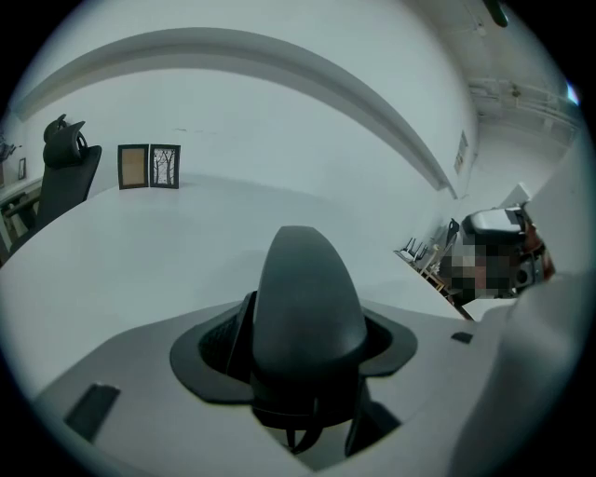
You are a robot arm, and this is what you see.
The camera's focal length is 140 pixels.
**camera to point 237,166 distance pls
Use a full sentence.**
Along the camera's viewing axis, point 237,166 is 616 mm out.

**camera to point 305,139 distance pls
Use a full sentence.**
Along the camera's viewing axis, point 305,139 is 644 mm out.

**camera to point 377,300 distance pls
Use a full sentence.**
Along the camera's viewing axis, point 377,300 is 206 mm out.

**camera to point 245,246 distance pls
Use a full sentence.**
Along the camera's viewing axis, point 245,246 is 233 mm out.

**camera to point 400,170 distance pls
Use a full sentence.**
Along the camera's viewing axis, point 400,170 is 918 mm out.

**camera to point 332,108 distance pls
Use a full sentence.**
Along the camera's viewing axis, point 332,108 is 583 mm out.

